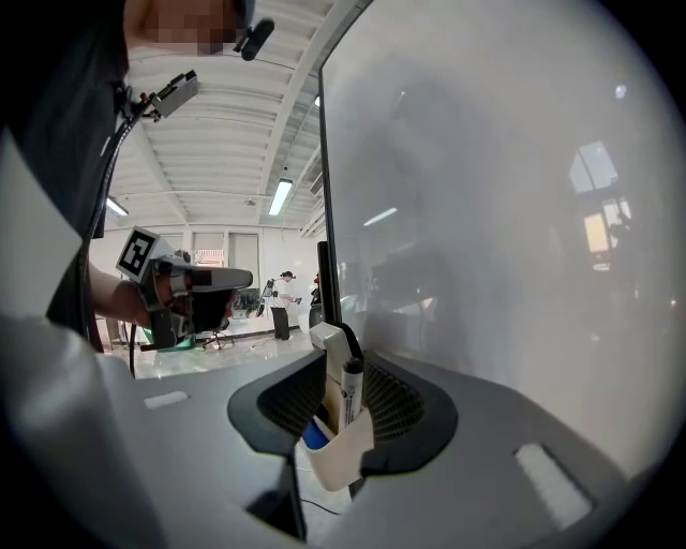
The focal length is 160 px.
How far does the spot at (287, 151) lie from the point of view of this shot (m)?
That's 1.767 m.
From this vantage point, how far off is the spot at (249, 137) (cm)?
Depth: 142.6 cm.
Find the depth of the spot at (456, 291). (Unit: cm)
10.8 cm from the camera.
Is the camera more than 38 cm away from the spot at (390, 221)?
no
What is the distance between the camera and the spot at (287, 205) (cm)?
Its depth is about 308.5 cm.
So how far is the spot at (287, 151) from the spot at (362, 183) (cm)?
Roughly 227.7 cm in a straight line.
